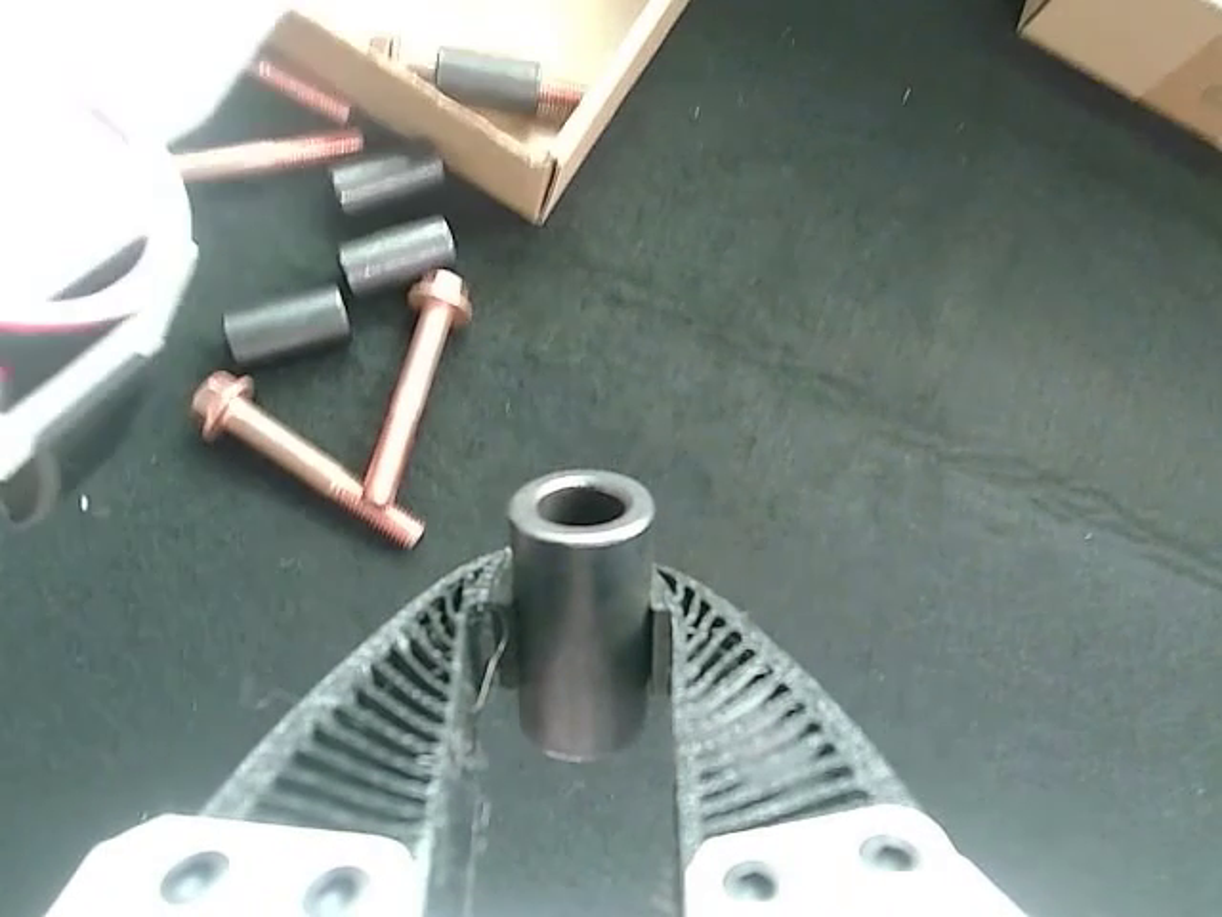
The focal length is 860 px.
width of the sleeve in scene	2 cm
est. length of the sleeve	4 cm
the sleeve distance from lens	12 cm
